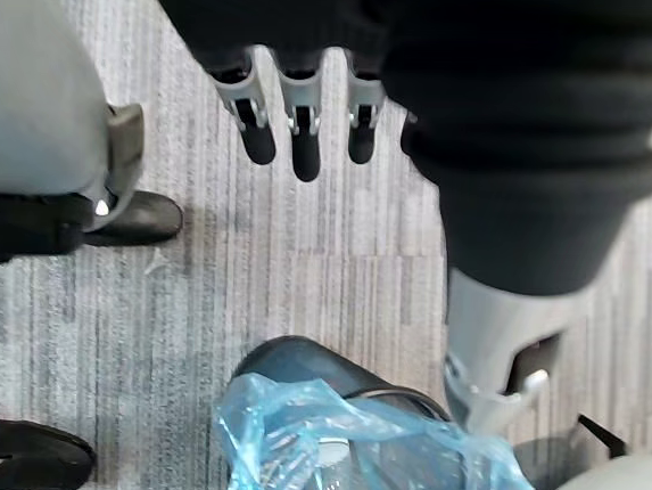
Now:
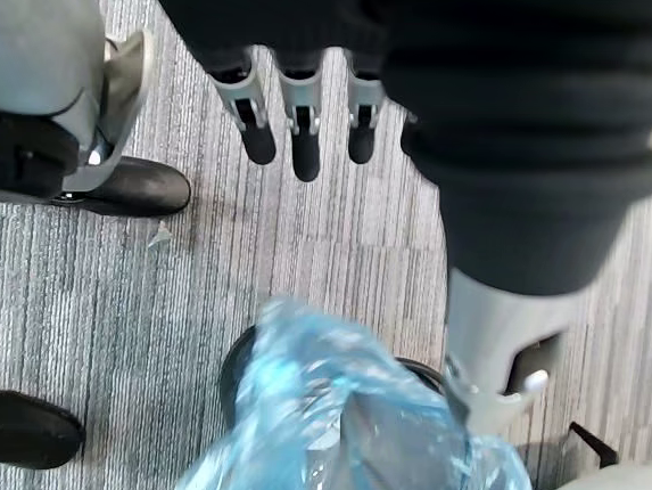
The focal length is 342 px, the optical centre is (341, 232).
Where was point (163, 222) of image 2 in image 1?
[158, 249]
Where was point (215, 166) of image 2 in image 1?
[205, 191]
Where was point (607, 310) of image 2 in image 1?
[606, 301]
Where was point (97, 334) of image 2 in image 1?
[101, 362]
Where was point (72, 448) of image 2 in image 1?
[85, 473]
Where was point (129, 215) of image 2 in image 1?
[124, 245]
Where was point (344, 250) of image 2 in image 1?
[337, 262]
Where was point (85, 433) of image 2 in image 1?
[97, 457]
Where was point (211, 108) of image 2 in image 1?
[196, 135]
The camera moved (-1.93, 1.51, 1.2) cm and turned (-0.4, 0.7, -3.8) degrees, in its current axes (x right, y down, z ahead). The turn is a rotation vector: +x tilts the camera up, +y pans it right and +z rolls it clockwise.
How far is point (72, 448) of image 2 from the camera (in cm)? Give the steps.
Match in image 1: (85, 473)
Lens distortion: small
Corrected for the turn = (85, 473) rotated by (0.4, -0.7, 3.8) degrees = (64, 454)
Shift in x = 64 - 72 = -8 px, too small to triangulate
Depth by eye ~ 38.1 cm
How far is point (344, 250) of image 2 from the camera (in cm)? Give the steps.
Match in image 1: (337, 262)
Lens distortion: small
Corrected for the turn = (337, 262) rotated by (0.4, -0.7, 3.8) degrees = (331, 259)
Shift in x = 331 - 344 = -13 px
Pixels from centre = 331 - 341 = -10 px
Depth = (focal length * move right - pixels from centre * move ahead) / shift = (342 * (-1.93) - (-10) * 1.2) / (-13) = (-660.06 - (-12)) / (-13) = -648.06 / (-13) = 49.9 cm
